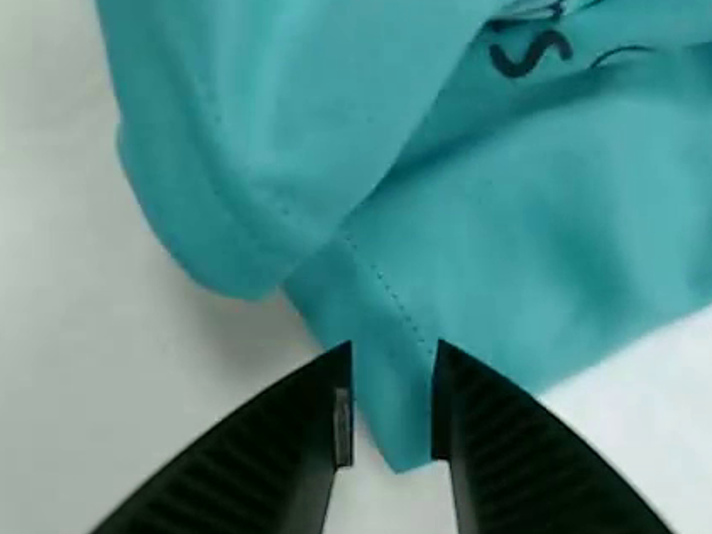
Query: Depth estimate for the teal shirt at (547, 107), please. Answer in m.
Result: Maybe 0.141 m.
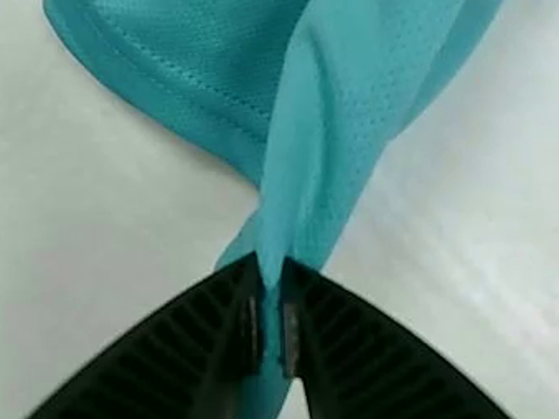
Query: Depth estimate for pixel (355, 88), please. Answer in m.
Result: Maybe 0.151 m.
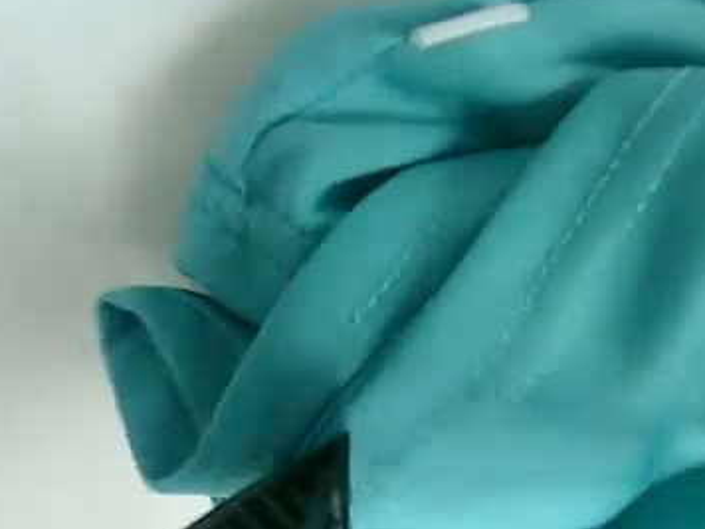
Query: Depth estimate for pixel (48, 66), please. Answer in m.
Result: Maybe 0.140 m.
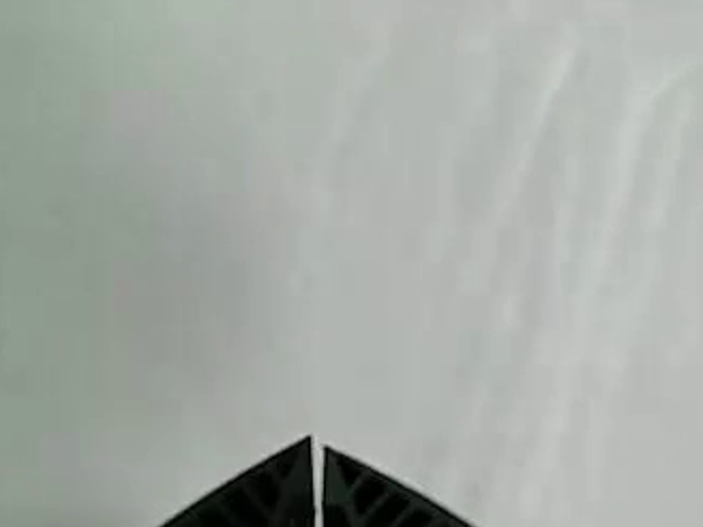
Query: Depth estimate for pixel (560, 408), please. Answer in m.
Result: Maybe 0.188 m.
